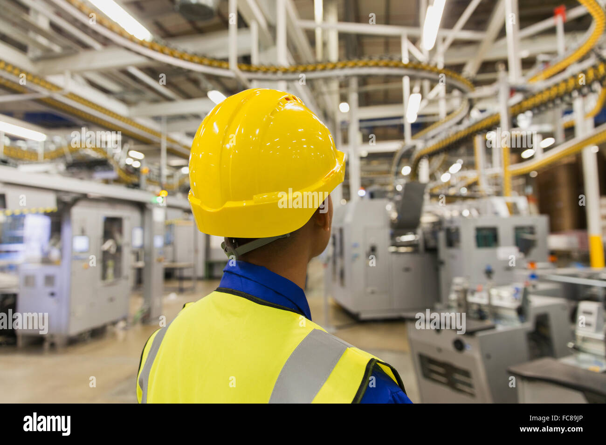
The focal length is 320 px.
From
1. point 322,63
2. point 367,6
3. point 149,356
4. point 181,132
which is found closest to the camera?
point 149,356

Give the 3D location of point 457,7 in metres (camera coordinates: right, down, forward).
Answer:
(3.55, -4.94, 7.33)

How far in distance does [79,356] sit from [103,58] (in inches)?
163

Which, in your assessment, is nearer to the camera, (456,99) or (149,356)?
(149,356)

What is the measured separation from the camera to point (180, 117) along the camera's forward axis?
9172 mm

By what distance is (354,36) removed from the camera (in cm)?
745

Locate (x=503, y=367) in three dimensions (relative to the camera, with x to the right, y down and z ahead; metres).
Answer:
(1.49, 1.08, 2.37)

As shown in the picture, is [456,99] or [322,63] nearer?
[322,63]

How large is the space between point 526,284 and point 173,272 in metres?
11.7

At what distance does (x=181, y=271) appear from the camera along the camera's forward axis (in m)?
10.0

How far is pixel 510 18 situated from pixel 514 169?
6.07 meters

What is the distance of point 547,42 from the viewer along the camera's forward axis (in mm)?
7598

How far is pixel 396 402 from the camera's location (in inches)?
22.6

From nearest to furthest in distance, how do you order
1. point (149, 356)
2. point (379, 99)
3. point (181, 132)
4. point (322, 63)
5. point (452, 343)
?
point (149, 356) → point (452, 343) → point (322, 63) → point (181, 132) → point (379, 99)

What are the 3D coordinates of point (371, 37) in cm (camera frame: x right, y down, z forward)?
(171, -460, 795)

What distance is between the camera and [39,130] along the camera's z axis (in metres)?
6.93

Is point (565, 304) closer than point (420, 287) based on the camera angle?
Yes

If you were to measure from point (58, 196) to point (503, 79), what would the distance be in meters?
6.62

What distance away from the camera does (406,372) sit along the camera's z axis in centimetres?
388

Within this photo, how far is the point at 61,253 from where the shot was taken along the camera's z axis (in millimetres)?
4934

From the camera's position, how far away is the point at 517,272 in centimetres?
317

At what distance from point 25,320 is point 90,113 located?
3.55m

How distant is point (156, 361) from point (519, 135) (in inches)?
352
